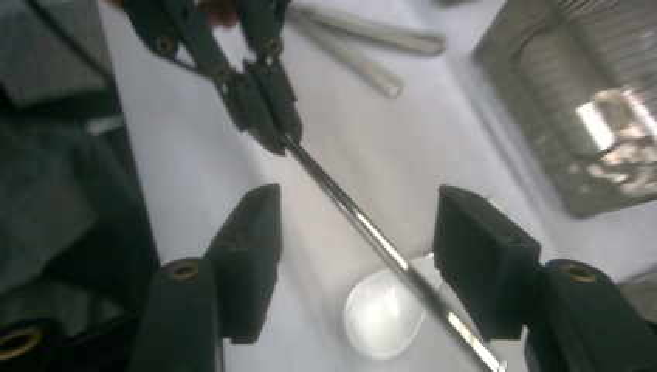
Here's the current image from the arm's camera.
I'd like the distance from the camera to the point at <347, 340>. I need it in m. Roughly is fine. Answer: 0.20 m
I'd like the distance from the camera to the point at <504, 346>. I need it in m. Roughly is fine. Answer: 0.20 m
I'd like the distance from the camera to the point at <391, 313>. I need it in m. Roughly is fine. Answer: 0.19 m
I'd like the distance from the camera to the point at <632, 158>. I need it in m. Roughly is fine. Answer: 0.18 m
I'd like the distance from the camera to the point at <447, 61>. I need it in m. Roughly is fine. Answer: 0.27 m
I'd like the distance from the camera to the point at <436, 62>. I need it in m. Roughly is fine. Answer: 0.26 m
